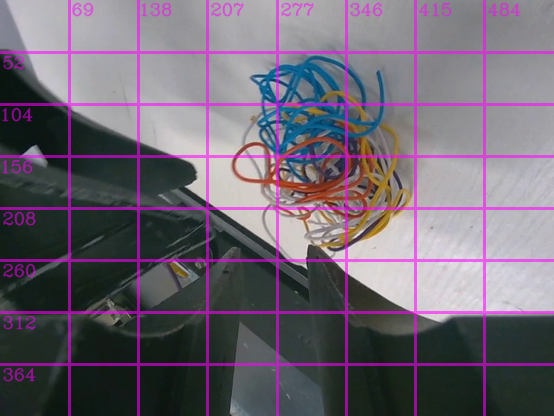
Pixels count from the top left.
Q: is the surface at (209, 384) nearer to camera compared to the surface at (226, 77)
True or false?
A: true
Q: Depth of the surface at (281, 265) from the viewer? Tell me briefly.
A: Around 30.9 centimeters.
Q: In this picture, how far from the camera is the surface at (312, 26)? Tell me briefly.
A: Close to 17.7 centimeters.
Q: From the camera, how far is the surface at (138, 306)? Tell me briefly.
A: 70.4 centimeters from the camera.
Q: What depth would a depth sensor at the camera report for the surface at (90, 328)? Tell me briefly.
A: Somewhere near 3.7 centimeters.
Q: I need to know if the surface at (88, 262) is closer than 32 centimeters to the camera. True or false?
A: true
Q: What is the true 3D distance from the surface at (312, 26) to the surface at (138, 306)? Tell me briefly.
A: Roughly 68.2 centimeters.
